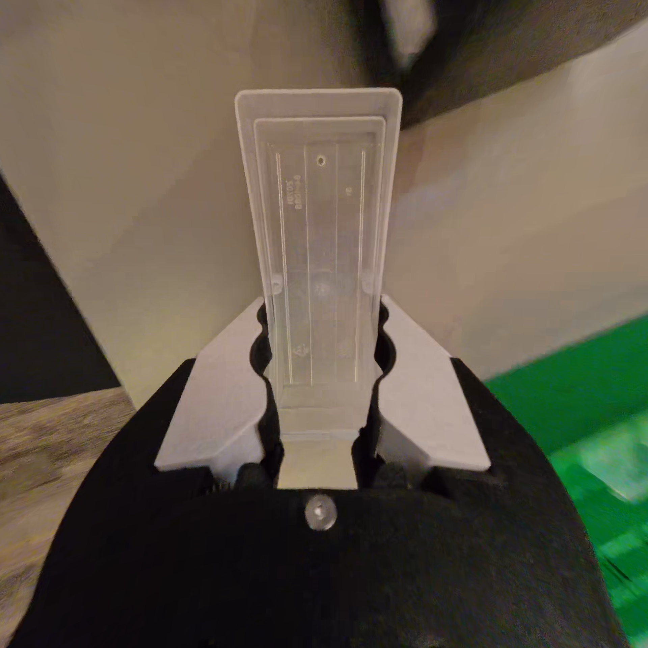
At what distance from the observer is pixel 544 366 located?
0.240 metres

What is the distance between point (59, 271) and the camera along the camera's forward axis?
180 millimetres

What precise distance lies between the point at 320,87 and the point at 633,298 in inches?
12.97

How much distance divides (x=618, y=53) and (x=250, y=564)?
364 millimetres

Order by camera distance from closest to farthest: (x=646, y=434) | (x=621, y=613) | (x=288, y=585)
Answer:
(x=288, y=585) → (x=621, y=613) → (x=646, y=434)

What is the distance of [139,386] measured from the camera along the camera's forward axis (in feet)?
0.676

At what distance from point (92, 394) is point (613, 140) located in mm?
1223

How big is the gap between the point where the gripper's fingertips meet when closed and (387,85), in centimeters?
13.4

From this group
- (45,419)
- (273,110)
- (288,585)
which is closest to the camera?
(288,585)

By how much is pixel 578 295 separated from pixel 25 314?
1.469 feet

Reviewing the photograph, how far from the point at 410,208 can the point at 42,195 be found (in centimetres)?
24.3

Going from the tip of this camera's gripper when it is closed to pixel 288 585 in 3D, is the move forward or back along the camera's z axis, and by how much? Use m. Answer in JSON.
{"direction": "back", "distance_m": 0.111}

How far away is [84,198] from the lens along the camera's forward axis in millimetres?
173

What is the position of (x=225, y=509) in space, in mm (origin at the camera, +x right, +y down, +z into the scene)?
(-18, 34, 49)

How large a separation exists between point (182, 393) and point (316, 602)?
0.059 metres

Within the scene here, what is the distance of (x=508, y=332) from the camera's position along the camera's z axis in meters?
0.244

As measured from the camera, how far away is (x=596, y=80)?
0.663 ft

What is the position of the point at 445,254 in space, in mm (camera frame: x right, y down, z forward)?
(98, -55, 218)

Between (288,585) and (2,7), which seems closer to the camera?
(288,585)

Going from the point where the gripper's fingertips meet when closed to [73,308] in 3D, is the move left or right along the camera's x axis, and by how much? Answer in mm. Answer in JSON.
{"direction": "left", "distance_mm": 184}

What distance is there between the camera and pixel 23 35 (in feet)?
0.497

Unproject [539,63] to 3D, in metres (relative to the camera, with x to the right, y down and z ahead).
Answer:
(0.127, -0.154, 0.160)

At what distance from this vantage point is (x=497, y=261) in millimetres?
226

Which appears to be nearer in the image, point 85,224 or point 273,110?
point 273,110

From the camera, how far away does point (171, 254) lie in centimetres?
18.9

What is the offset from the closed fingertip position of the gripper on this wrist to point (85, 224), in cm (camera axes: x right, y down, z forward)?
(-15.6, -5.0, 2.4)

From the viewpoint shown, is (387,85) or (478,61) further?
(387,85)
